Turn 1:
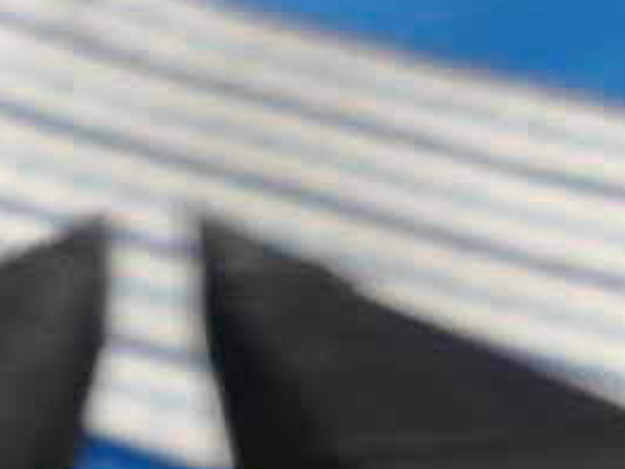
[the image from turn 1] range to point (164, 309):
36.8 centimeters.
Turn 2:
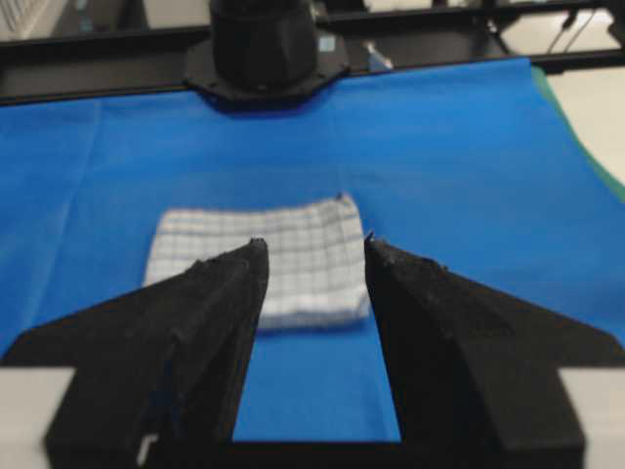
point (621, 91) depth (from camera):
73.4 centimeters.
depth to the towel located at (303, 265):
52.2 centimeters.
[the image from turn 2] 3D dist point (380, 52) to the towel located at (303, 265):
44.0 centimeters.
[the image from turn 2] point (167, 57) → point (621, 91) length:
58.6 centimeters.
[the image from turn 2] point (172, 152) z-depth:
67.5 centimeters.
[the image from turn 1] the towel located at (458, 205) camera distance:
38.9 centimeters.
